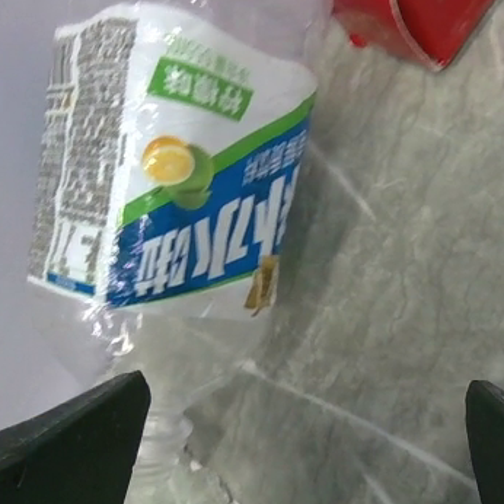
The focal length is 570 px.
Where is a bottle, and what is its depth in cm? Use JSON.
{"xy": [181, 88], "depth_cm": 12.9}
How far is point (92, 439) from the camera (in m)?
0.117
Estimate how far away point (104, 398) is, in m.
0.124
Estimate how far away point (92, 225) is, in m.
0.137
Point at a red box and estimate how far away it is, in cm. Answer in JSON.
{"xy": [421, 16], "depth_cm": 16.8}
